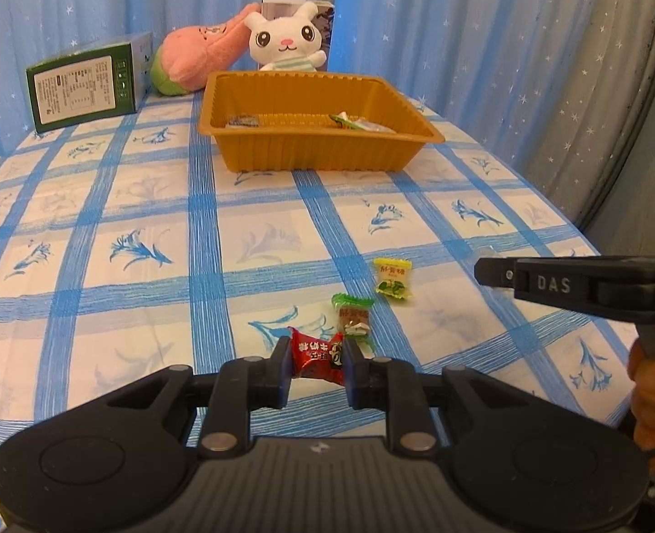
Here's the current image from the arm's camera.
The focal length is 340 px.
Does the camera see the point at [172, 88] from a shorter distance than the point at [492, 107]?
Yes.
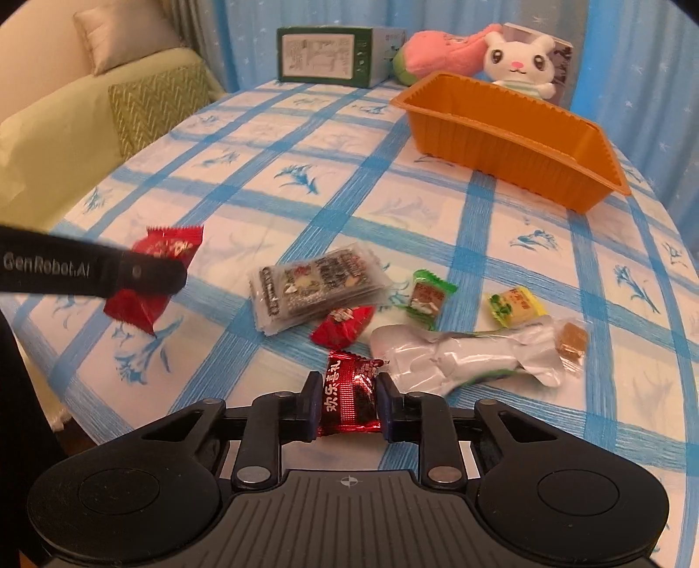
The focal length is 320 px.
Does the camera see the point at [537, 317] from a shorter distance than the point at [510, 251]?
Yes.
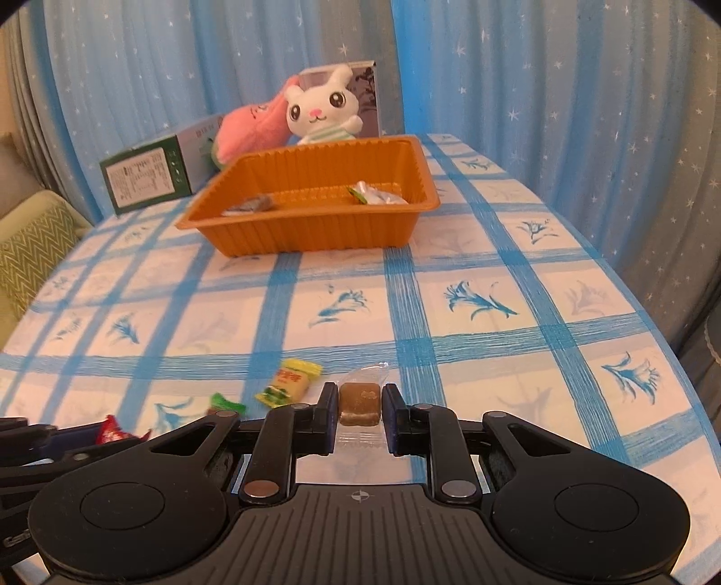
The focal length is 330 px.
Does the camera see the point at [381, 333] from a shorter distance than the point at [401, 110]?
Yes.
